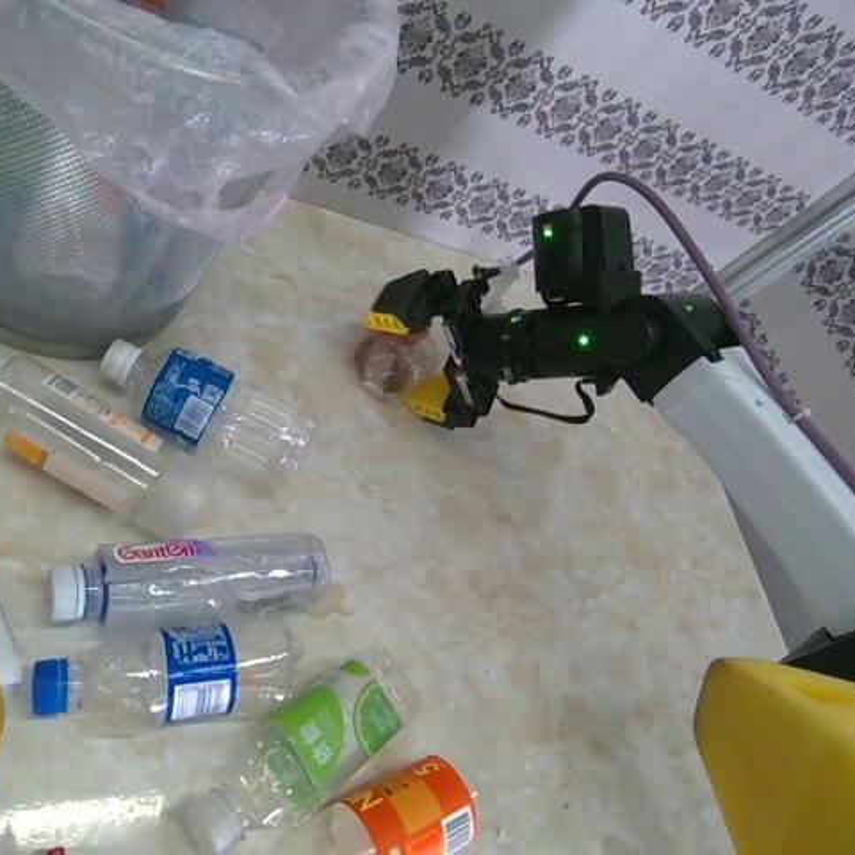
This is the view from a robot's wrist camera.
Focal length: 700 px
**The blue-capped bottle at (159, 677): how wide?
A: 3.4 cm B: 7.8 cm C: 5.1 cm D: 2.2 cm**
C

**Please tell me how long the blue-capped bottle at (159, 677) is.
A: 15.8 cm B: 10.1 cm**
A

**The blue-capped bottle at (159, 677) is how far from the white cap at (66, 579)?
A: 15.1 cm B: 7.9 cm**
B

**Checking: how far is the blue-capped bottle at (159, 677) from my camera right now?
A: 18.7 cm B: 85.5 cm C: 39.9 cm D: 182.9 cm**
C

